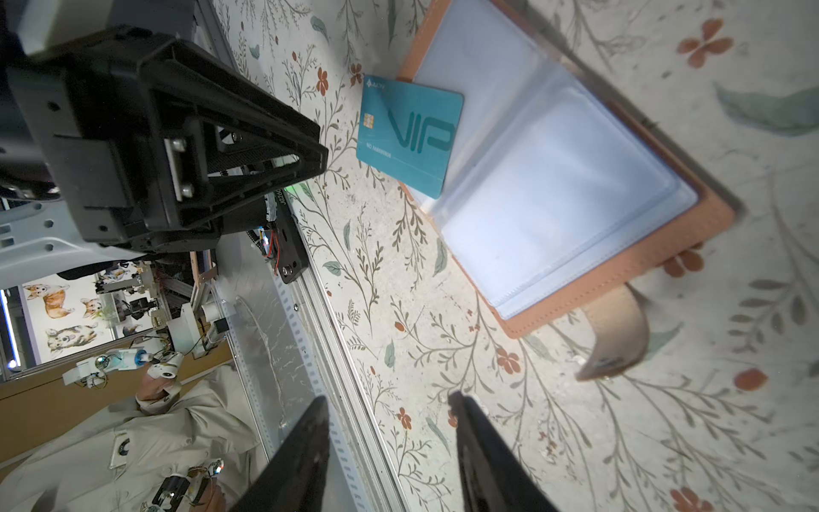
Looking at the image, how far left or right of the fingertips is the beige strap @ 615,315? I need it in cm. right 9.7
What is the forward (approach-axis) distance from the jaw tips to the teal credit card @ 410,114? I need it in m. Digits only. 0.132
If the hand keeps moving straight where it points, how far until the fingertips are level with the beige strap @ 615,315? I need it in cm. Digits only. 4.1
